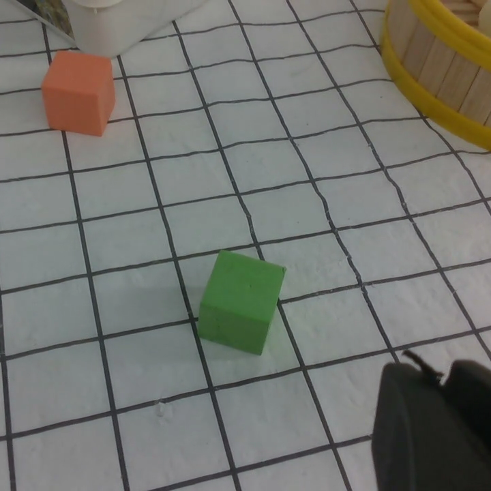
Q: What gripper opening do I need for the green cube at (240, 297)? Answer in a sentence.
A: My estimate is 0.03 m.
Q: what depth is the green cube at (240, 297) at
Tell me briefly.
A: Estimated at 0.29 m.
